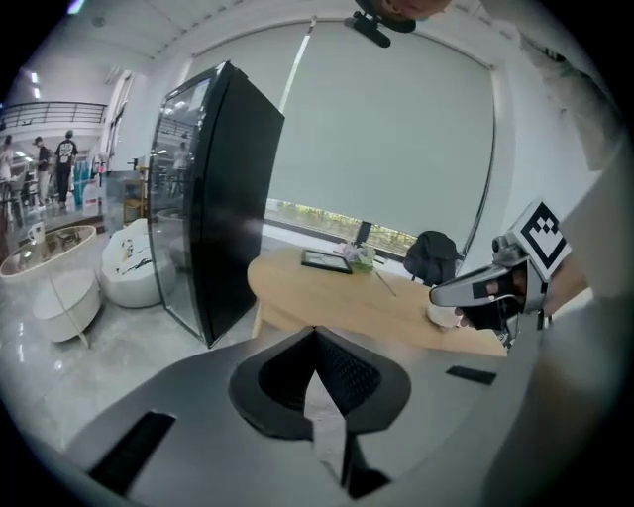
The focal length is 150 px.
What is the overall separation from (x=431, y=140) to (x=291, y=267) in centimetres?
126.0

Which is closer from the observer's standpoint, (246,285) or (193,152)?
(193,152)

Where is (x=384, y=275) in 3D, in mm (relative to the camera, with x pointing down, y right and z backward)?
(94, 315, -619)

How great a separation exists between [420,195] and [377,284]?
2.684 feet

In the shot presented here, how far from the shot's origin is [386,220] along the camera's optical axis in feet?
3.230

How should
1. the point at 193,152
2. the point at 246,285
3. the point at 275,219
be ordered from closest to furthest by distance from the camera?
the point at 193,152, the point at 246,285, the point at 275,219

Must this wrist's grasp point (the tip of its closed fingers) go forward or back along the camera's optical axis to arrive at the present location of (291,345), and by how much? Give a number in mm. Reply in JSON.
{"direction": "back", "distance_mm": 35}

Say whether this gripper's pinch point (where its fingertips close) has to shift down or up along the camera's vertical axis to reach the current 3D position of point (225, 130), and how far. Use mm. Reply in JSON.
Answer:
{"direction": "up", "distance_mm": 407}

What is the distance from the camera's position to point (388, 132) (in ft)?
2.580

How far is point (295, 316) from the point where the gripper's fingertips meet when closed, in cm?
21.1

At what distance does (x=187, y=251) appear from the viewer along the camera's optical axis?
364 mm

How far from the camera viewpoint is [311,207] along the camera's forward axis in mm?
1058

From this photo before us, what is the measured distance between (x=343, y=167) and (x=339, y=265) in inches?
29.01

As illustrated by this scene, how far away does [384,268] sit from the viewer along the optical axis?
2.953 feet

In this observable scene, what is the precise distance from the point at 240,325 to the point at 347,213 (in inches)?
37.98

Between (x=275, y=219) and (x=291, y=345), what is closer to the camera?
(x=291, y=345)

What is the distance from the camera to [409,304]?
1.422ft

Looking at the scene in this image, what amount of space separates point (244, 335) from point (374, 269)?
0.702m

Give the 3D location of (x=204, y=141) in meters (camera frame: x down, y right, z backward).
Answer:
(-0.291, -0.278, -0.277)

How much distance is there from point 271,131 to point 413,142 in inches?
37.01

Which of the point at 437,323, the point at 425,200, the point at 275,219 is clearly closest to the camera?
the point at 437,323

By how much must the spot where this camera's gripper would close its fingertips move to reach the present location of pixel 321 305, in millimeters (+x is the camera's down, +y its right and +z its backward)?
(70, 12, -240)

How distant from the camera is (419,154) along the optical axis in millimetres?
791

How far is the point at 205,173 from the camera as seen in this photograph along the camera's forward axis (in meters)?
0.324

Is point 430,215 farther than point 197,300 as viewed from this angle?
Yes

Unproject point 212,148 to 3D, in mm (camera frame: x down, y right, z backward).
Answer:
(-289, -272, -308)

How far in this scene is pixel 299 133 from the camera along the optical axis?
0.906 m
